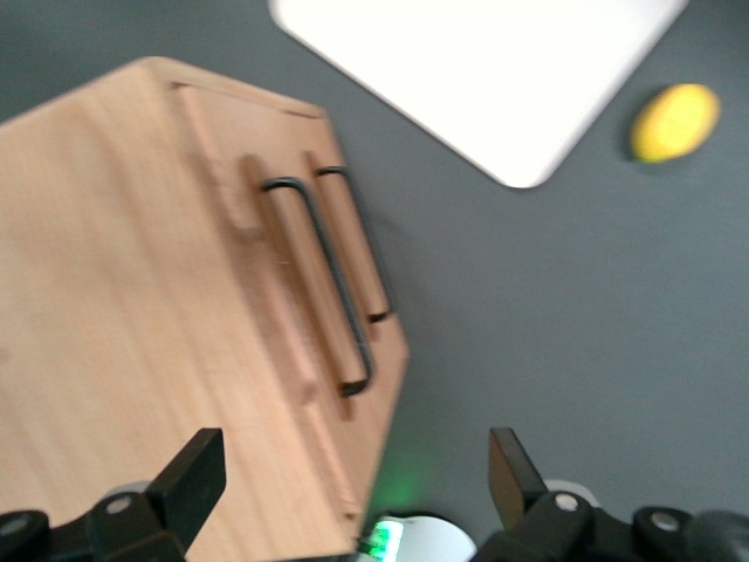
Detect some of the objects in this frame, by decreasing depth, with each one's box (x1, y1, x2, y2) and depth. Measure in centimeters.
white board: [270, 0, 688, 187]; 50.5 cm
yellow lemon: [631, 83, 720, 163]; 45.5 cm
wooden cabinet: [0, 59, 407, 562]; 26.3 cm

